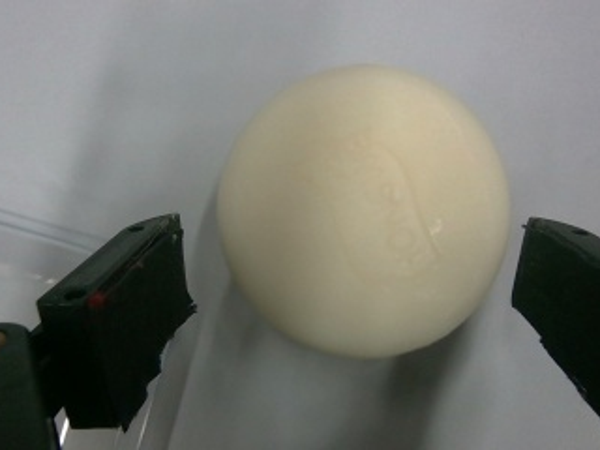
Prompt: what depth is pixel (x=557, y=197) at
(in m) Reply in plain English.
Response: The estimated depth of pixel (x=557, y=197) from the camera is 0.117 m.

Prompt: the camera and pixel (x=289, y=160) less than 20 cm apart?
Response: Yes.

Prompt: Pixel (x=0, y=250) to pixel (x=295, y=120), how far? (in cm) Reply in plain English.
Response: The estimated distance from pixel (x=295, y=120) to pixel (x=0, y=250) is 10.5 cm.

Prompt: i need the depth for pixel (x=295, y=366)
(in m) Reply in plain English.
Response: The estimated depth of pixel (x=295, y=366) from the camera is 0.122 m.

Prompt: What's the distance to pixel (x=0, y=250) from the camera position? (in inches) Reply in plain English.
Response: The range from the camera to pixel (x=0, y=250) is 5.1 in.

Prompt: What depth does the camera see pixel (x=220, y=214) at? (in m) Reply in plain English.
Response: The range from the camera to pixel (x=220, y=214) is 0.091 m.

